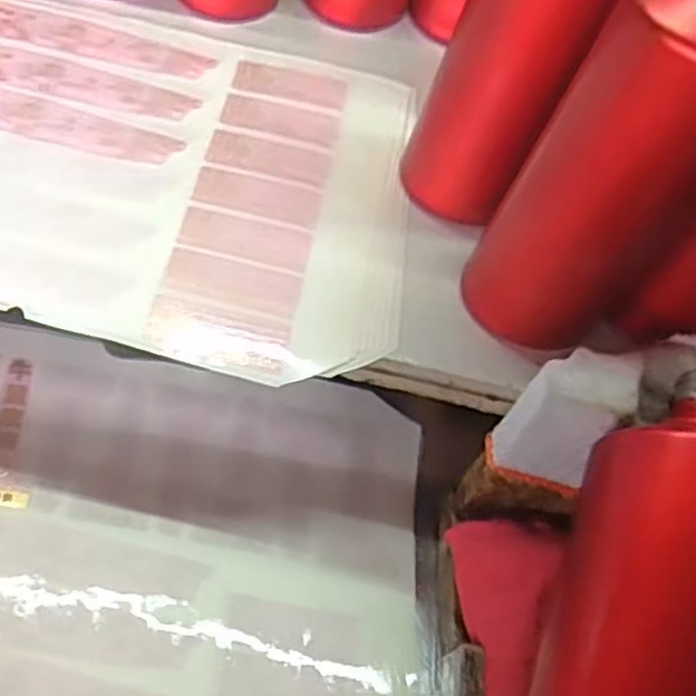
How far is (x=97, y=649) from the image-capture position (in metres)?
0.39

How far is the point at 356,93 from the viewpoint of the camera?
576mm

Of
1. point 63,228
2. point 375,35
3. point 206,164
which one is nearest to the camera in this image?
point 63,228

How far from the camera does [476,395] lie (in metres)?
0.46

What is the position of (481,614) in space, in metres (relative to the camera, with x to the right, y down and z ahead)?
(0.074, 0.151, 0.429)

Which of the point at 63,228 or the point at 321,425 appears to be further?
the point at 321,425

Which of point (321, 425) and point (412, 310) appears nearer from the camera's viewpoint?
point (412, 310)

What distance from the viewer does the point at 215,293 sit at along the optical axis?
0.44 metres

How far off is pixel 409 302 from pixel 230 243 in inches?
4.34

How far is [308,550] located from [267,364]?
128mm

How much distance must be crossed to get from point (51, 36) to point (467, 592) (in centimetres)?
46.1

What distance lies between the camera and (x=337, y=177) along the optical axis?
517 millimetres

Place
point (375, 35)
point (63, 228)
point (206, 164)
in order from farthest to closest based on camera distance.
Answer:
point (375, 35)
point (206, 164)
point (63, 228)

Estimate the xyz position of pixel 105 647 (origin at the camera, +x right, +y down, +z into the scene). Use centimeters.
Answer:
(-13.6, 17.1, 38.9)

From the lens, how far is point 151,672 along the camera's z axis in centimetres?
38.6

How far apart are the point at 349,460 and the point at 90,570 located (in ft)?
0.62

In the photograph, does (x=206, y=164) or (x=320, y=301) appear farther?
(x=206, y=164)

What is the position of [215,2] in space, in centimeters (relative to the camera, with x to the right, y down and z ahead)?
(-10.3, -24.5, 60.1)

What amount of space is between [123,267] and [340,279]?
127mm

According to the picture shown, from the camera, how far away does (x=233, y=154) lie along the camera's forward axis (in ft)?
1.67

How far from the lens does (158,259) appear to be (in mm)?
439

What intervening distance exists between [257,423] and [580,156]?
233 mm

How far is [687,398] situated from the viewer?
42.4cm
